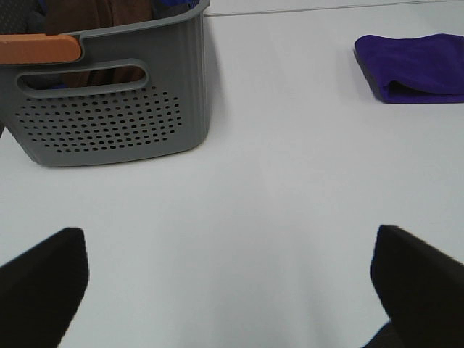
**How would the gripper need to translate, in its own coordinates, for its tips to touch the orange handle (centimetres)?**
16.7 centimeters to the left, 5.1 centimeters up, 21.5 centimeters forward

